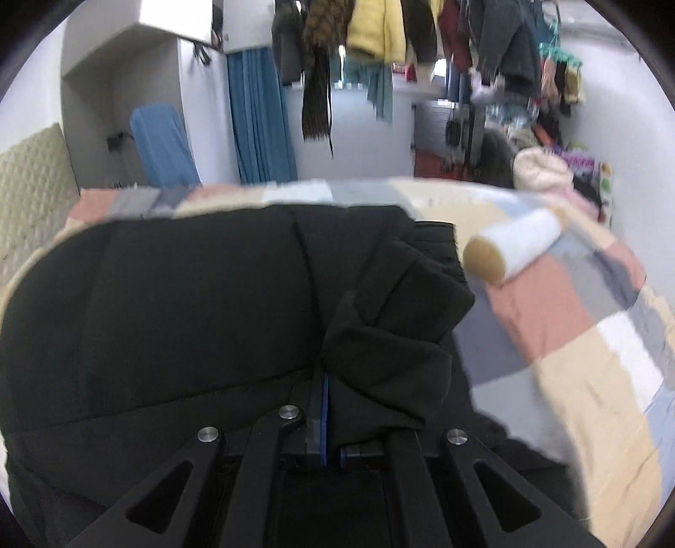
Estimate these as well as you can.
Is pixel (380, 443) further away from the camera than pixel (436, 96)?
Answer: no
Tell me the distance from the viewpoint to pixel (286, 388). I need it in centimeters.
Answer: 10.2
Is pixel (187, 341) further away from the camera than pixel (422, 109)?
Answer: no
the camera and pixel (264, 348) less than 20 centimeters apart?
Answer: yes
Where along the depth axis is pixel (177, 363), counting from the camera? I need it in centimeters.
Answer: 8.8
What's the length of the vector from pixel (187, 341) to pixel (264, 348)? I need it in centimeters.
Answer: 3.3
